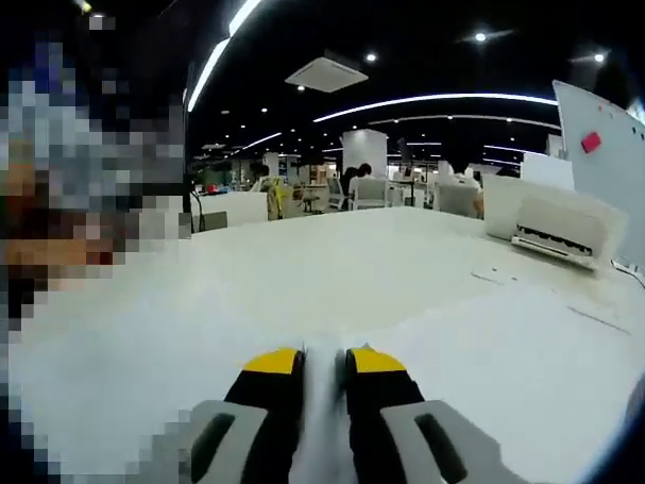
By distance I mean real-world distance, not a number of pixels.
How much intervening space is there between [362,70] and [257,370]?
12.316 feet

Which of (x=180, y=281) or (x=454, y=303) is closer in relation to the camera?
(x=454, y=303)

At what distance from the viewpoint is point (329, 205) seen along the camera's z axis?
397.6 cm

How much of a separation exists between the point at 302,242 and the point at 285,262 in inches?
3.53

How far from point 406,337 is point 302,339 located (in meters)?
0.070

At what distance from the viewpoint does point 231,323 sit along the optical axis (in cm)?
14.7

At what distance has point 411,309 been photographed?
0.167m

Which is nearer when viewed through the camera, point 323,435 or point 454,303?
point 323,435

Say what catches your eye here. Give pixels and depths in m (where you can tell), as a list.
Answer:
- white printer (556, 220)
- table (301, 279): 0.225 m
- white sheet (322, 417): 0.078 m
- whiteboard (609, 151)

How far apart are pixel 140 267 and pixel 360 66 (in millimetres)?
3657

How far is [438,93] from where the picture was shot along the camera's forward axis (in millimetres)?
2970

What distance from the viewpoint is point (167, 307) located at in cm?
15.6

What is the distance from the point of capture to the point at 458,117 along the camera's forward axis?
397.7 centimetres

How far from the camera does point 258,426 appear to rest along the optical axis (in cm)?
4.7

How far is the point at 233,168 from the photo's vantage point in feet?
16.020

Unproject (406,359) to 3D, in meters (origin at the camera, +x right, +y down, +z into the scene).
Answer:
(0.050, 0.069, 0.113)

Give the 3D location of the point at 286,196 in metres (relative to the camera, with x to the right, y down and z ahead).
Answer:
(-0.473, -0.602, 2.867)

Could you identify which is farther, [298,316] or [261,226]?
[261,226]
